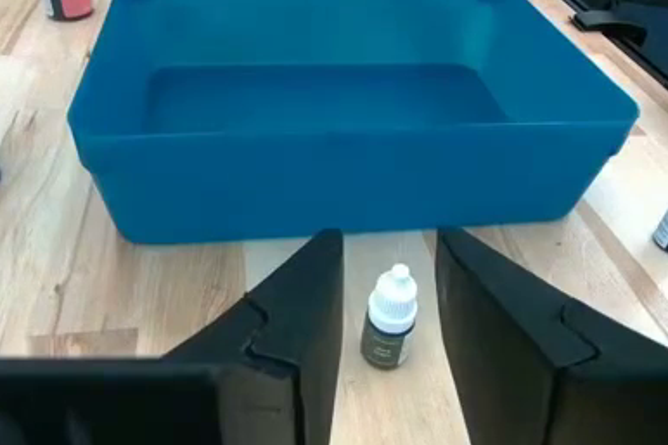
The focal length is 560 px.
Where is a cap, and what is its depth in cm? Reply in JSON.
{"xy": [391, 309], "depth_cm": 20.2}
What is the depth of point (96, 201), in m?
0.28
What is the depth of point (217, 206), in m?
0.25
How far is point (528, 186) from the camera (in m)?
0.27
